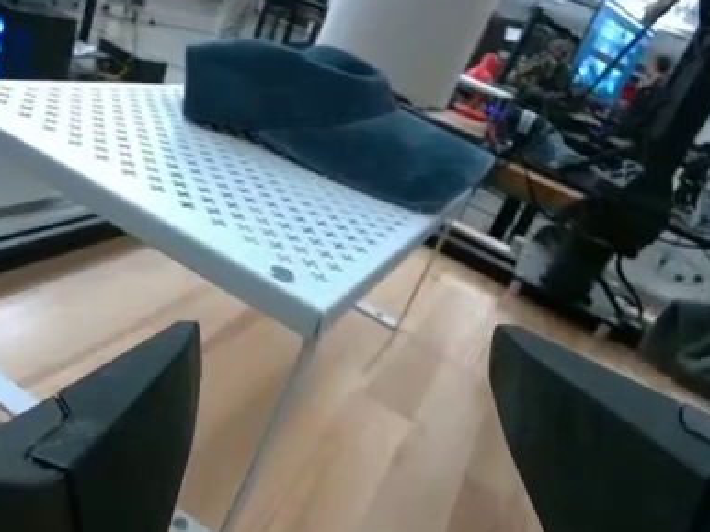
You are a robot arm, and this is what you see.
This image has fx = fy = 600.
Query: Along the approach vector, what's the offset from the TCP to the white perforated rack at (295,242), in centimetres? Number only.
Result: 15.0
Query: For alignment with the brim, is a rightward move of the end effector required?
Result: yes
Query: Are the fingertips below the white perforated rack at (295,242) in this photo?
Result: yes
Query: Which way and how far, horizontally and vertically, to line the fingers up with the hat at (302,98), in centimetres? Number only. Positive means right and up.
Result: (-0.5, 2.2)
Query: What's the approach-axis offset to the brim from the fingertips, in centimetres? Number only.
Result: 27.7
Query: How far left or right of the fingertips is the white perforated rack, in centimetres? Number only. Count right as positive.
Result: -1.0
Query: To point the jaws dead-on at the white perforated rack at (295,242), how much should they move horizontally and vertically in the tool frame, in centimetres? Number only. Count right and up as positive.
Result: (-1.0, -2.7)
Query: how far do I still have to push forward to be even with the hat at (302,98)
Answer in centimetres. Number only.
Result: 28.8
